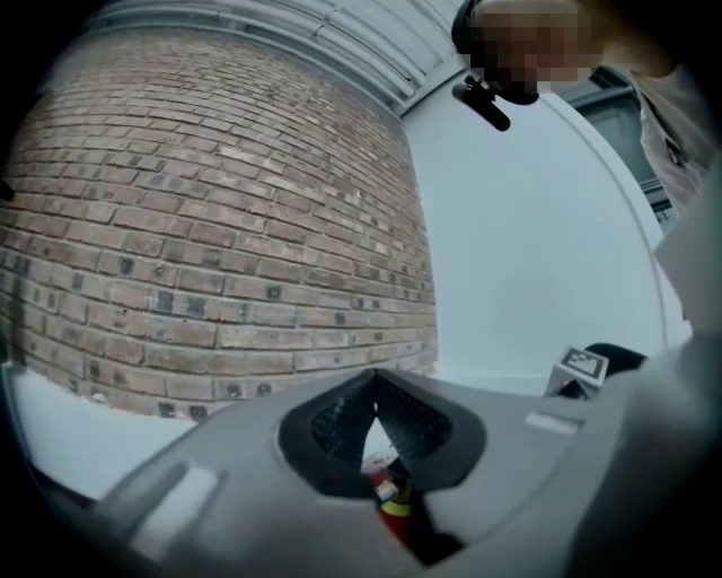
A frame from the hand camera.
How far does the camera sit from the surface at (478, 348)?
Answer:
67 centimetres
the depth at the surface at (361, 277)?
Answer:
58 centimetres
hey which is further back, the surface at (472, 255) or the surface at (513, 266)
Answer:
The surface at (472, 255)
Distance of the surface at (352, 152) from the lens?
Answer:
69 centimetres
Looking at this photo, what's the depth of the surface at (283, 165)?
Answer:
46 centimetres
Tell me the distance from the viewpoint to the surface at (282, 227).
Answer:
44 centimetres
